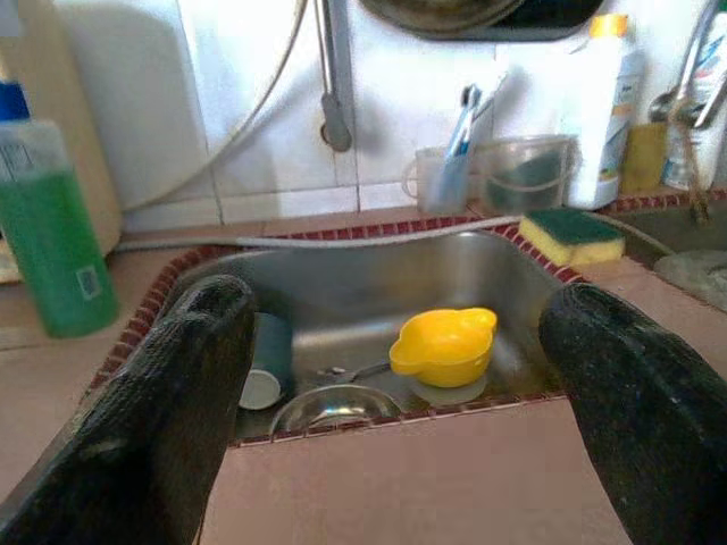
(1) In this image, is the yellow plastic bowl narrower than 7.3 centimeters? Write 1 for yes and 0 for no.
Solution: 0
